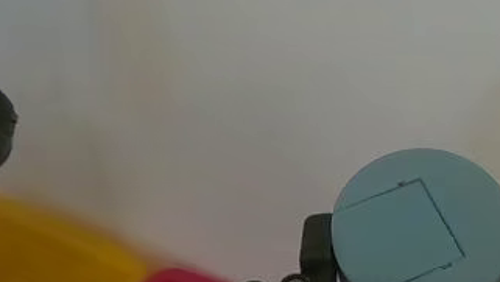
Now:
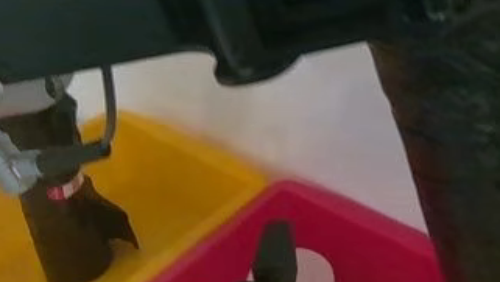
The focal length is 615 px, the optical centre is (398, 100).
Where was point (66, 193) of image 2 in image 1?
out of view
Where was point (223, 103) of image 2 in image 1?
[99, 185]
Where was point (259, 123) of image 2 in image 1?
[140, 207]
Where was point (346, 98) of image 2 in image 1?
[239, 185]
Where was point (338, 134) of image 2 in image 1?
[230, 221]
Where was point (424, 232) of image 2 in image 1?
out of view
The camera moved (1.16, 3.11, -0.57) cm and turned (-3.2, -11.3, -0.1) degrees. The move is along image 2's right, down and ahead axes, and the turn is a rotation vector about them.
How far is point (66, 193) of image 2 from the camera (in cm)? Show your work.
In image 1: out of view, so can't triangulate
Estimated depth ≈ 39.8 cm
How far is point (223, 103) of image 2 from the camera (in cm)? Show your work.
In image 1: (99, 185)
Lens distortion: small
Without the rotation = (99, 185) rotated by (3.2, 11.3, 0.1) degrees = (239, 145)
Parallax in y = 145 − 103 = 42 px
Pixels from centre = 145 − 100 = 45 px
Depth = (focal length × move down − pixels from centre × move ahead) ÷ parallax = (615 × 3.11 − 45 × (-0.57)) ÷ 42 = (1912.65 − (-25.65)) ÷ 42 = 1938.3 ÷ 42 = 46.1 cm
